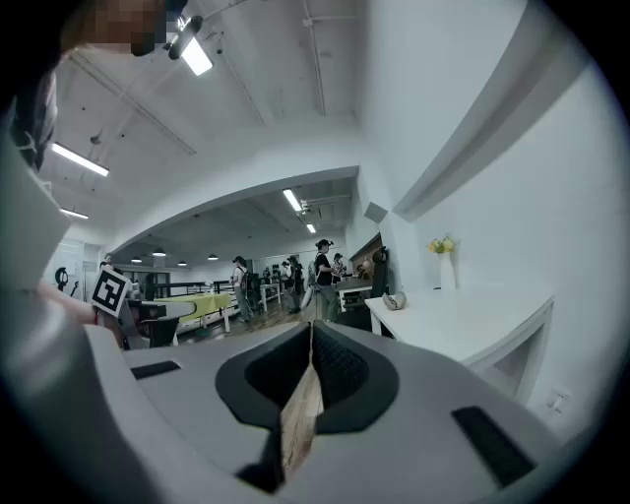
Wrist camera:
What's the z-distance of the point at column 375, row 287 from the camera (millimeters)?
1568 mm
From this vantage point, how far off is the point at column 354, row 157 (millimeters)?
1614 mm
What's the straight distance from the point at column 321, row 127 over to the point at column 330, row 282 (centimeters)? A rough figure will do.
255 cm
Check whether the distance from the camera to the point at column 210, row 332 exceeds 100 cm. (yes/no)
yes
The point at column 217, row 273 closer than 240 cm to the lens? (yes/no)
no
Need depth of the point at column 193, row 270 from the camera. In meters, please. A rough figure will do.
4.85 m
